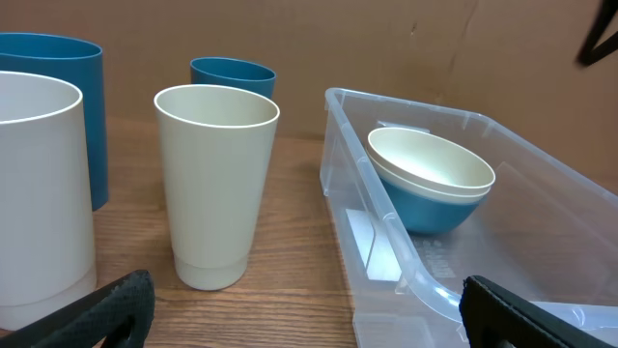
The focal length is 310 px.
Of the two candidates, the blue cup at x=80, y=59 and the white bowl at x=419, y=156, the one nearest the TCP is the blue cup.
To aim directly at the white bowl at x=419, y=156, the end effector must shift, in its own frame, down.
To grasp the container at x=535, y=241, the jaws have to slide right.
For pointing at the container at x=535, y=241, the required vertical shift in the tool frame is down.
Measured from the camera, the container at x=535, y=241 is 38 centimetres away.
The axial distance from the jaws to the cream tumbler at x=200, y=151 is 12 centimetres.
